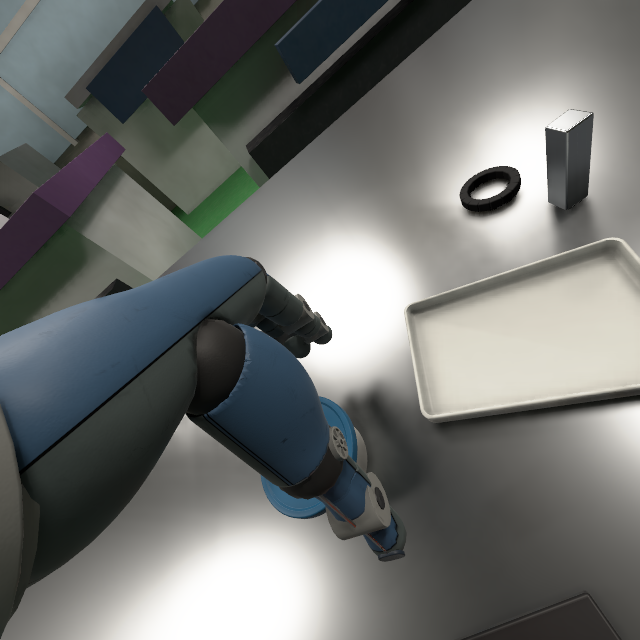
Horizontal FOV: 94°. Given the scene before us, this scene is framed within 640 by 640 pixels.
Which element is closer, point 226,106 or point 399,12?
point 399,12

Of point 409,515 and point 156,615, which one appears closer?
point 409,515

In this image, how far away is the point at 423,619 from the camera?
0.209 m

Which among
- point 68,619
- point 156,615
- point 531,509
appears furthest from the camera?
point 68,619

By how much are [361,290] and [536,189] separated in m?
0.231

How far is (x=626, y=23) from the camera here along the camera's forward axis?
1.304 ft

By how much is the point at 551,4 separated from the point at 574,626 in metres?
0.846

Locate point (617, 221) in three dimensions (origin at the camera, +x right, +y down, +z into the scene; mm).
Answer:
(275, -91, 275)

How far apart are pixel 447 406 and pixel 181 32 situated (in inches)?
184.50

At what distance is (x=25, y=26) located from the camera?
3610 millimetres

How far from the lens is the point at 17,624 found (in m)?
0.450

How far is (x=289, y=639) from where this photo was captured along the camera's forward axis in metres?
0.247

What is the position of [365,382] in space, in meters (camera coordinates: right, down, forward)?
(0.051, 0.070, 0.334)

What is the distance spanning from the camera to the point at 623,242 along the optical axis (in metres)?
0.246

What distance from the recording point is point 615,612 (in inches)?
6.60

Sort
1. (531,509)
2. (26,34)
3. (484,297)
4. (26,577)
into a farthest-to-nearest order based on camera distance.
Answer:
(26,34), (484,297), (531,509), (26,577)

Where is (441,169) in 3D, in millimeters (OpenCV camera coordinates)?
(185, -229, 453)

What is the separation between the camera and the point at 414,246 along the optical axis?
1.315 ft

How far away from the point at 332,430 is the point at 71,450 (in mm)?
108

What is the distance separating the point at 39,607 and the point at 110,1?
582.7 centimetres

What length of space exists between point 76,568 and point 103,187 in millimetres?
2667

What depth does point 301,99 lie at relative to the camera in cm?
158.6

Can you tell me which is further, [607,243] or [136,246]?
[136,246]
